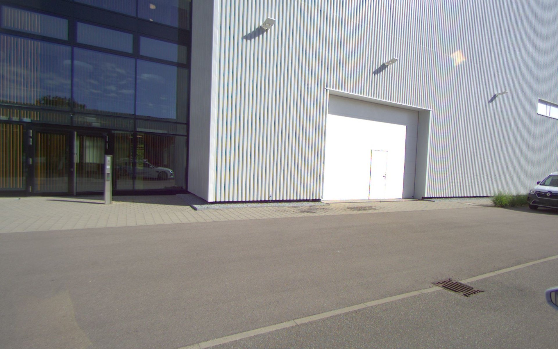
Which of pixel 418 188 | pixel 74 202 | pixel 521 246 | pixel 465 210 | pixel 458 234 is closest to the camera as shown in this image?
pixel 521 246

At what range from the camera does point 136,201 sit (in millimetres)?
9652

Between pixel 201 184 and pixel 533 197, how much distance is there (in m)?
14.2

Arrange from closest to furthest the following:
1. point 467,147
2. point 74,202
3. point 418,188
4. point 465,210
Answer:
point 74,202 < point 465,210 < point 418,188 < point 467,147

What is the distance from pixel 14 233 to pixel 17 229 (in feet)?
1.18

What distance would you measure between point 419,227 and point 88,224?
812 centimetres

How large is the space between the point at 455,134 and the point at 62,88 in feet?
60.1

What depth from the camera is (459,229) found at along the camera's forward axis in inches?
308

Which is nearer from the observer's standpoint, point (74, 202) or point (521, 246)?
point (521, 246)

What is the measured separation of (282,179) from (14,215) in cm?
748

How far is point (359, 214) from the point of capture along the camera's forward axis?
9.03 m

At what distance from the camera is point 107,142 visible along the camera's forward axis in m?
11.2

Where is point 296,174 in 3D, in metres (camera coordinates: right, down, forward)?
(0.58, -0.06, 10.94)

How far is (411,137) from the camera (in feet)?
49.0

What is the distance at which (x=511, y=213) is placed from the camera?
10839 mm

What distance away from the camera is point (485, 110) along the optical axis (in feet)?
55.7

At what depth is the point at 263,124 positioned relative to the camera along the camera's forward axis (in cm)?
1014

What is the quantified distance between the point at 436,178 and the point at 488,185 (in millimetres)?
5157

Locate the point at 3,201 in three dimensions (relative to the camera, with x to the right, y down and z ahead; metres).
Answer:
(-8.26, 0.70, 8.51)

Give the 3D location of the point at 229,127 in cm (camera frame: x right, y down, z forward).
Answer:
(-173, -159, 959)

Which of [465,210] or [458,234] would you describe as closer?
[458,234]

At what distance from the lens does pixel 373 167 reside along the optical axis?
1375cm

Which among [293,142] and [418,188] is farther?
[418,188]
